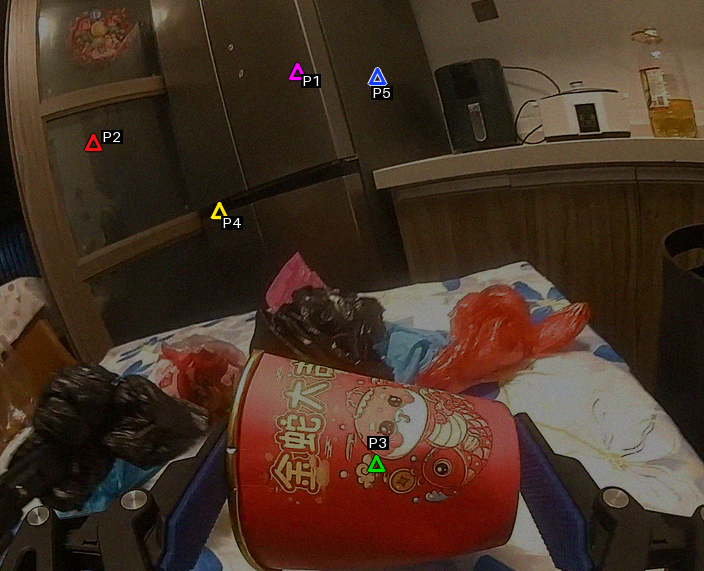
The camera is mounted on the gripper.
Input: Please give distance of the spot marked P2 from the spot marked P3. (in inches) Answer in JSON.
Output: {"value_in": 57.2}
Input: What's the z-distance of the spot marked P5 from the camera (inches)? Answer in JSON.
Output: {"value_in": 39.0}
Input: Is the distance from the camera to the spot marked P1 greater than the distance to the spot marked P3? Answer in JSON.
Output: {"value": true}
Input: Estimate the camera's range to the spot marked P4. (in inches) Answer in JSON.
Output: {"value_in": 48.3}
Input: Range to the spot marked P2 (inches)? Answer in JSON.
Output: {"value_in": 41.3}
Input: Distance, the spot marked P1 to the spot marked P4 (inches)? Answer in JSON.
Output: {"value_in": 22.7}
